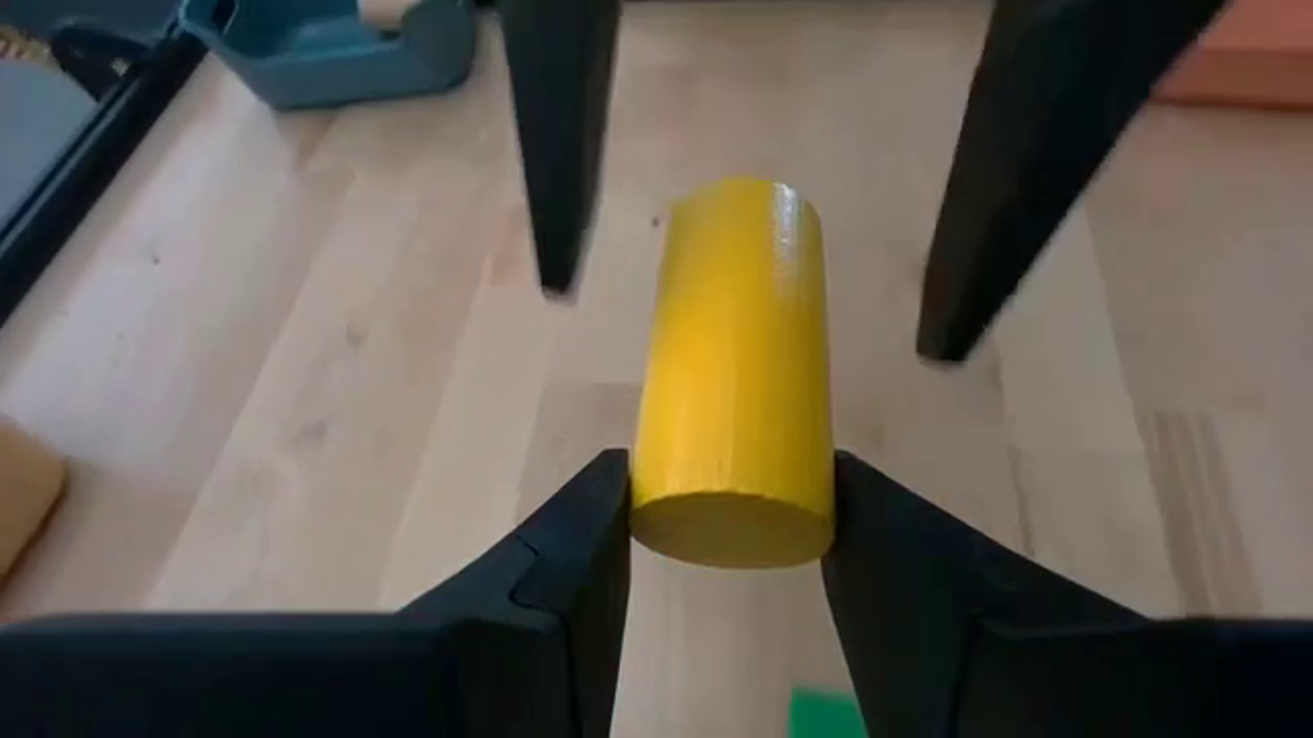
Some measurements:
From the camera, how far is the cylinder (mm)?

Somewhere near 89 mm.

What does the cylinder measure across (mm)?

Looks like 26 mm.

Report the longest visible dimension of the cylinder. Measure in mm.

It's 62 mm long.

